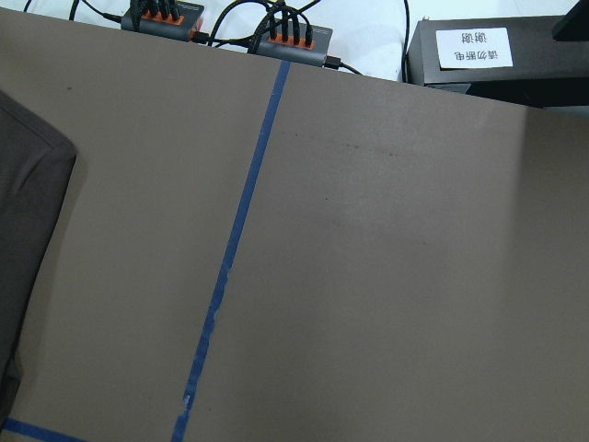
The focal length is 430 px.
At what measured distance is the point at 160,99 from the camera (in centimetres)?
44.0

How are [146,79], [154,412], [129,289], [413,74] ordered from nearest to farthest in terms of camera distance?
1. [154,412]
2. [129,289]
3. [146,79]
4. [413,74]

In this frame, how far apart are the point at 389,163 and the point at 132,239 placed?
259 millimetres

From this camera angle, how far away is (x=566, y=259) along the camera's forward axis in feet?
1.271

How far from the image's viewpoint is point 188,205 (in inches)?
16.27

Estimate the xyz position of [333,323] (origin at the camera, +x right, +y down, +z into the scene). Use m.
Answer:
(0.034, 0.094, 0.382)

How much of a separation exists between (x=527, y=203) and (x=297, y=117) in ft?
0.772

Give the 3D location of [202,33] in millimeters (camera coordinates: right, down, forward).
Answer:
(-120, -241, 550)

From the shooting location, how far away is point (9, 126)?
441 millimetres

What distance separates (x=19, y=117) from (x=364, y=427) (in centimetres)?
45.5

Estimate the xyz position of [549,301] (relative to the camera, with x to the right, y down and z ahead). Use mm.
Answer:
(227, 73, 380)

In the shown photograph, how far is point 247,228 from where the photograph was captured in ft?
1.329

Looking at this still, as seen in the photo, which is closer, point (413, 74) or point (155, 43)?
point (155, 43)

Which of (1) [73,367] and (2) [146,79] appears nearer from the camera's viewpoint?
(1) [73,367]

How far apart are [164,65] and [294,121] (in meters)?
0.153

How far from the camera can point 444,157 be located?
0.413 metres

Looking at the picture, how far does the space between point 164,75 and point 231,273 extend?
0.723 ft

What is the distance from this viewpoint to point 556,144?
0.412m

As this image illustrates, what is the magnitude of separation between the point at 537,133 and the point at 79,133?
459mm

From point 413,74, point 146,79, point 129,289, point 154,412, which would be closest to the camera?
point 154,412

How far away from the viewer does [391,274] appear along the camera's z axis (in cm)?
39.0

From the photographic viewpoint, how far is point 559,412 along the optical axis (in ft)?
1.178

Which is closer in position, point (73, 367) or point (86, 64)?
point (73, 367)
